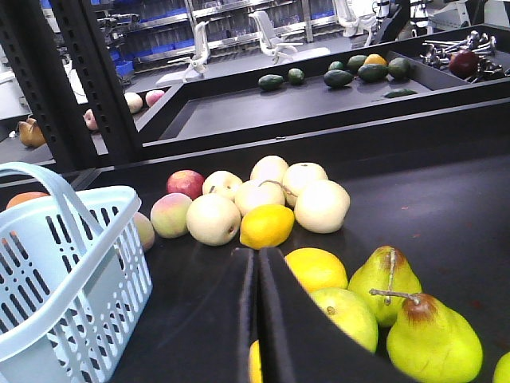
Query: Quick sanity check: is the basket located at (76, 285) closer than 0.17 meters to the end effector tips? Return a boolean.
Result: False
